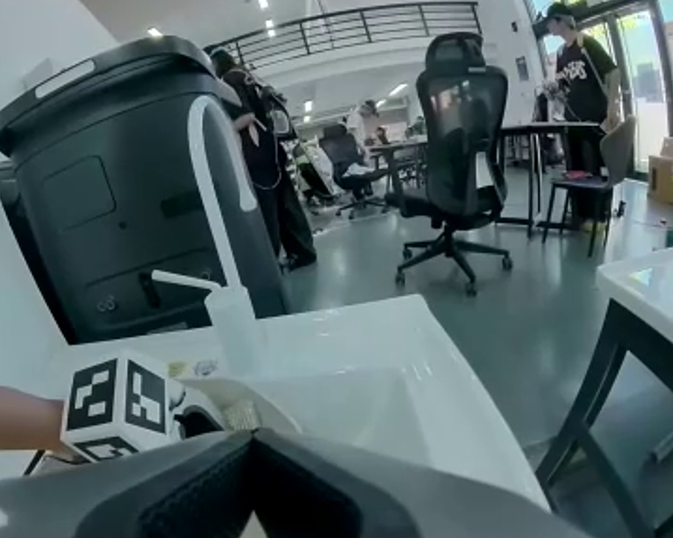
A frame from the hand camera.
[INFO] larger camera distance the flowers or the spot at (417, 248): Not in frame.
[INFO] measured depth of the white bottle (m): 0.3
